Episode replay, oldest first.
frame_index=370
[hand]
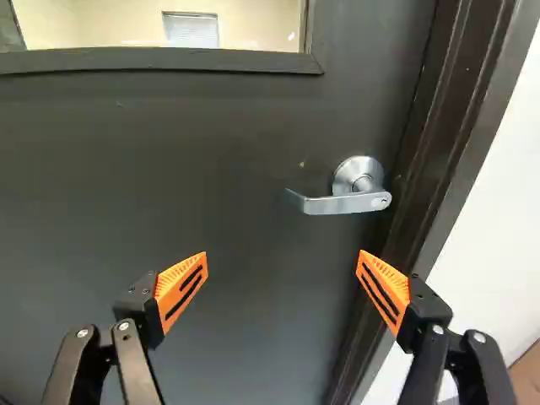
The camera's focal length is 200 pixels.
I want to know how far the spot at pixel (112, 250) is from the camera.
32.0 cm.
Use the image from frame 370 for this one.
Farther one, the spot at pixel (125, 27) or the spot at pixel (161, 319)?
The spot at pixel (125, 27).
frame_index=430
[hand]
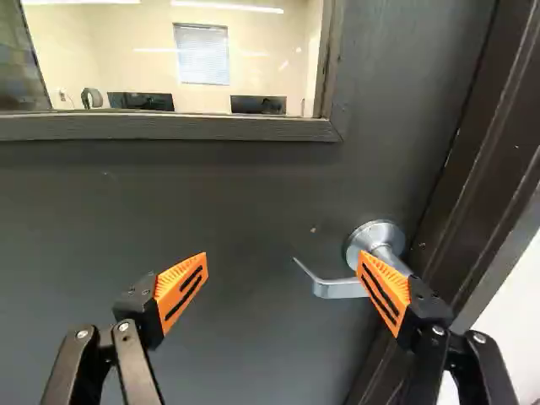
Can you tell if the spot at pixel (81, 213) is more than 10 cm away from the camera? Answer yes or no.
Yes.
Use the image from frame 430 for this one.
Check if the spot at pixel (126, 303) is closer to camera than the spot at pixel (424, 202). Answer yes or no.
Yes.
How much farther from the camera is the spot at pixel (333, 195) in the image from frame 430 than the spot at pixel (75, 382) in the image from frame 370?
16.6 cm.
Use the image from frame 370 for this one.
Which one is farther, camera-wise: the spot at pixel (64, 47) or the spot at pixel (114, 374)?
The spot at pixel (114, 374).
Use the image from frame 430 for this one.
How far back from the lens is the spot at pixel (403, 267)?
24.1 cm.
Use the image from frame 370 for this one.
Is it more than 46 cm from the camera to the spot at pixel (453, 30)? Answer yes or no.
No.
